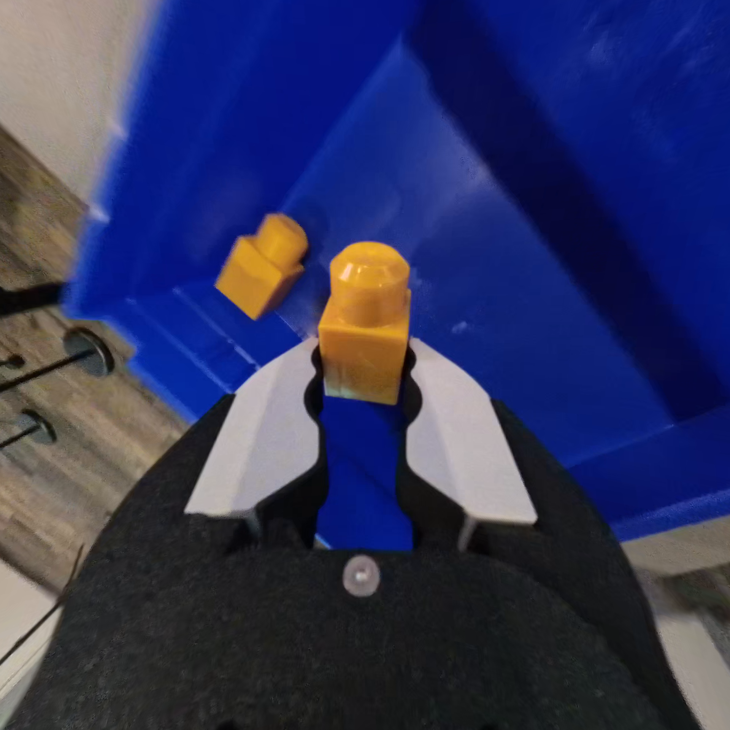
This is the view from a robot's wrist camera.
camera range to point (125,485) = 187 cm
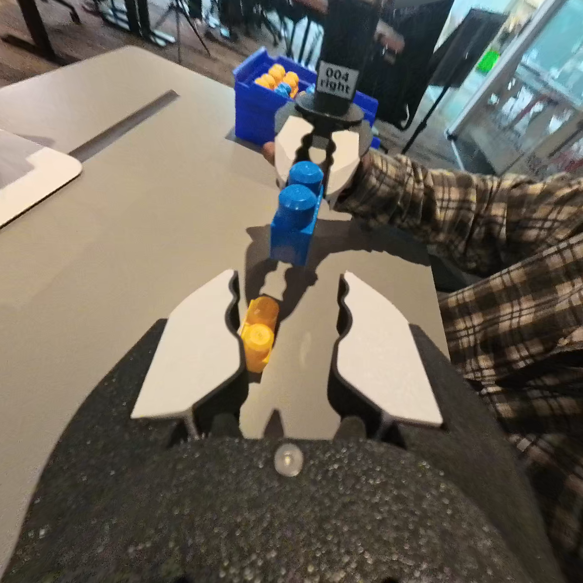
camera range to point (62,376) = 21 cm
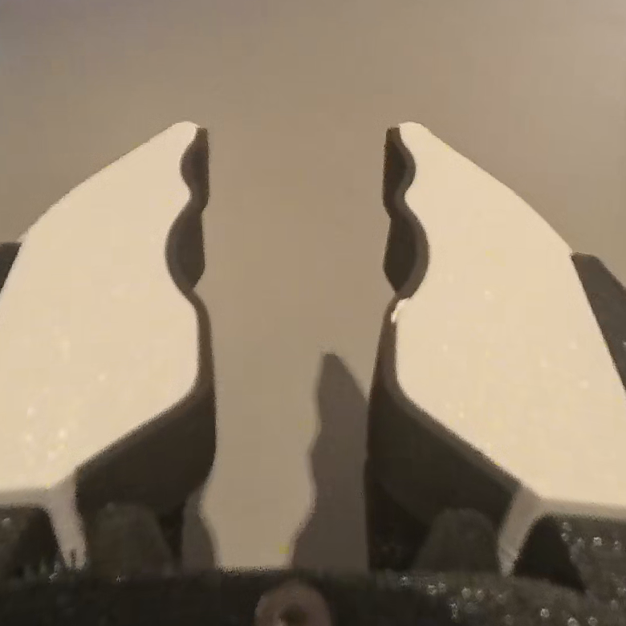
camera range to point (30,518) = 7 cm
